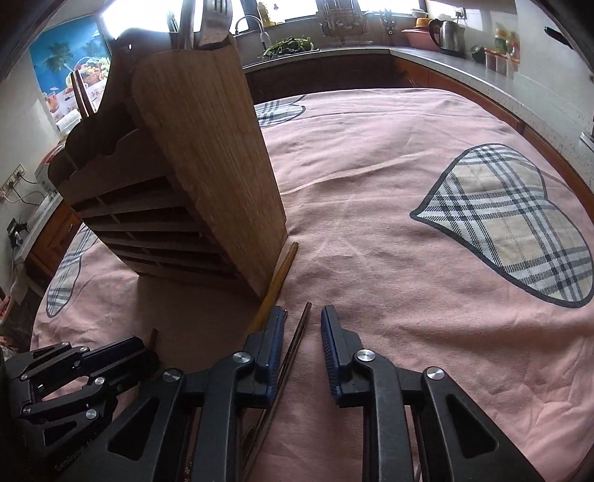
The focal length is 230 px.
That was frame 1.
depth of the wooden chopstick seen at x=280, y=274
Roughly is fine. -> 144mm
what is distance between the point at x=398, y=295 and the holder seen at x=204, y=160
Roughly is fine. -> 118mm
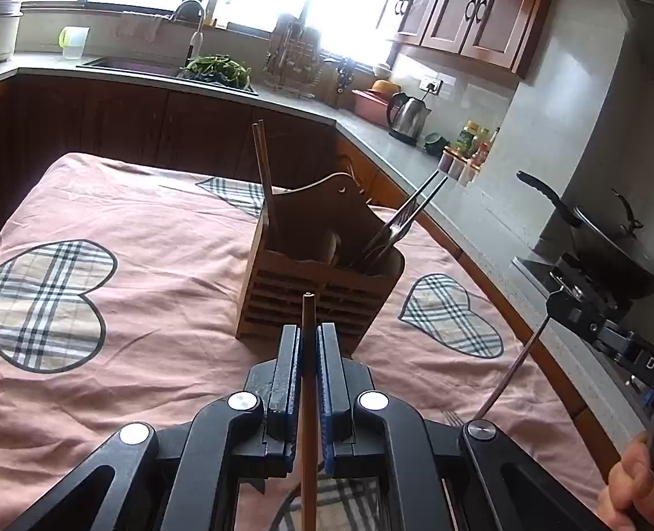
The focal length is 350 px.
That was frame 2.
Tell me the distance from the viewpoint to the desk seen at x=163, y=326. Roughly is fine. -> 331mm
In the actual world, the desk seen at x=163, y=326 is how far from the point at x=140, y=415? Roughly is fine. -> 108mm
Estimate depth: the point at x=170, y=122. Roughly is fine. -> 1218mm
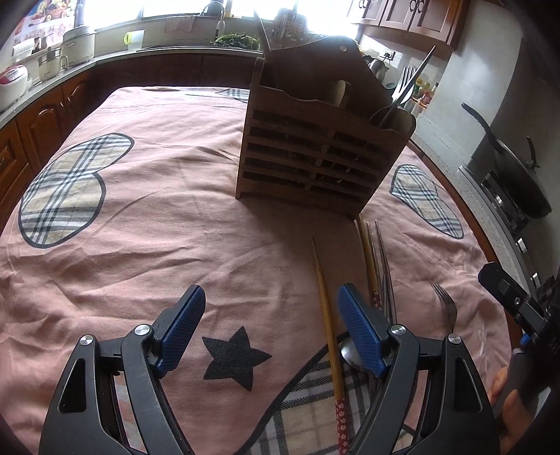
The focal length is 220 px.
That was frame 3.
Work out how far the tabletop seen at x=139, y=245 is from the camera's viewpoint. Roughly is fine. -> 154mm
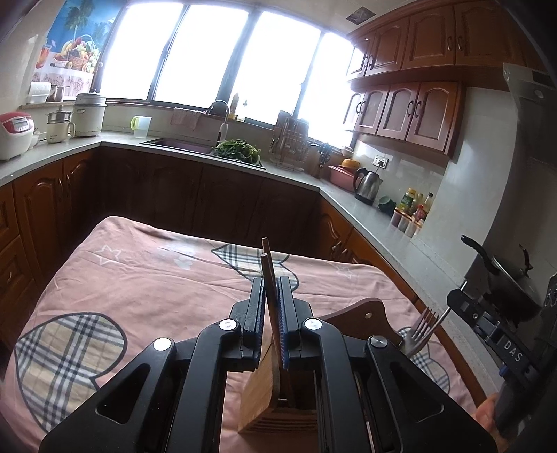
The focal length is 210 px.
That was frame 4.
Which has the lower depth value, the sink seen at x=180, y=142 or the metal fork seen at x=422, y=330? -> The metal fork
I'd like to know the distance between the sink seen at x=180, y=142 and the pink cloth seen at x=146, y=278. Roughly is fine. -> 1394mm
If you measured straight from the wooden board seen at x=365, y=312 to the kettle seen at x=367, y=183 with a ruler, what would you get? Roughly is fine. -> 1384mm
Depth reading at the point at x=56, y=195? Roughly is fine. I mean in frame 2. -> 416mm
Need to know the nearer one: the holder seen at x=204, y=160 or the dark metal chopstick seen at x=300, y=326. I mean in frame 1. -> The holder
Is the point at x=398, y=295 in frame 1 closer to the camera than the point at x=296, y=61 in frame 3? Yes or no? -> Yes
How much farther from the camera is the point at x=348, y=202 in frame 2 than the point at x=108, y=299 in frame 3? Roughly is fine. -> 245mm
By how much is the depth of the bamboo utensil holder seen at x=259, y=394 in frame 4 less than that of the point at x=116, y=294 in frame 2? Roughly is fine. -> 199mm
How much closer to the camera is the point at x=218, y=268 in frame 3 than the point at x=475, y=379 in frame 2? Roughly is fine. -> 282mm
